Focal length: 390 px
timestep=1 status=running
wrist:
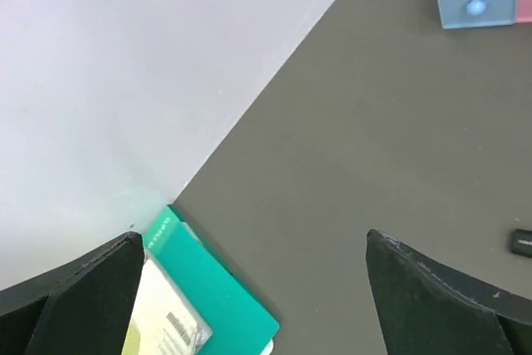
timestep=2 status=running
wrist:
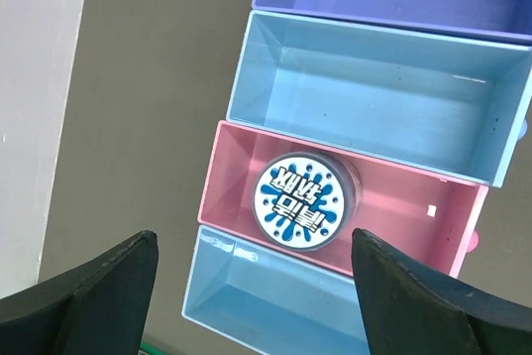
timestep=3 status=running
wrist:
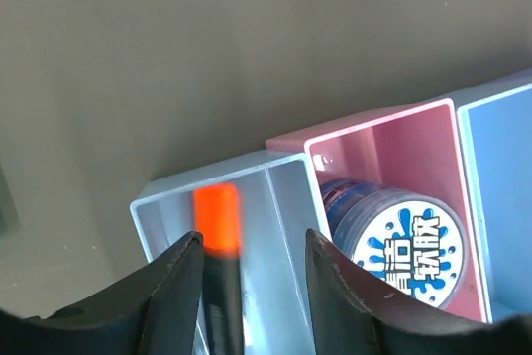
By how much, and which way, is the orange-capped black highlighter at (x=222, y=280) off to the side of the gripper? Left: 1.6 centimetres.
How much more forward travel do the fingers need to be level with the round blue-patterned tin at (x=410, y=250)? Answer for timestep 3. 1.2 centimetres.
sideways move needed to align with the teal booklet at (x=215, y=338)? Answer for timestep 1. Left: 4.4 centimetres.
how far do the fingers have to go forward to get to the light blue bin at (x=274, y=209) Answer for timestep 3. 5.9 centimetres.
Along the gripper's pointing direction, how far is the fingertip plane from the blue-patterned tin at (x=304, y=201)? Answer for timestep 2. 7.0 centimetres.
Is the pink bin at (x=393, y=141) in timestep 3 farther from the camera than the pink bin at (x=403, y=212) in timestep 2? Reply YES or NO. NO.
